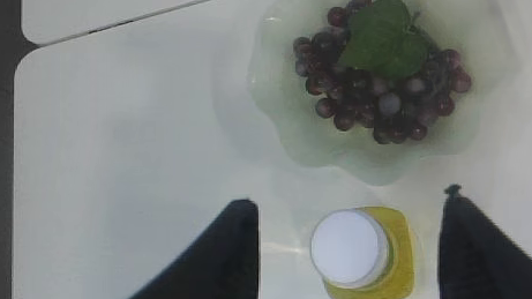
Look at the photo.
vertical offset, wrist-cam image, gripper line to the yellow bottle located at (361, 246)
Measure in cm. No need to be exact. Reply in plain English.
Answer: Viewed through the wrist-mounted camera, the yellow bottle located at (361, 246) is displaced vertically from the gripper's boresight by 11 cm down.
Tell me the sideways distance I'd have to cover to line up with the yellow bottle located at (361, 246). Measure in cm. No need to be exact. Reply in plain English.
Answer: The horizontal offset in the image from the tool tip to the yellow bottle located at (361, 246) is 1 cm to the right.
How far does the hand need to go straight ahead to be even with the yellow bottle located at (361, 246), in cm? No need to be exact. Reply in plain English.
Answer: The fingertips would come level with the yellow bottle located at (361, 246) after a forward move of 15 cm.
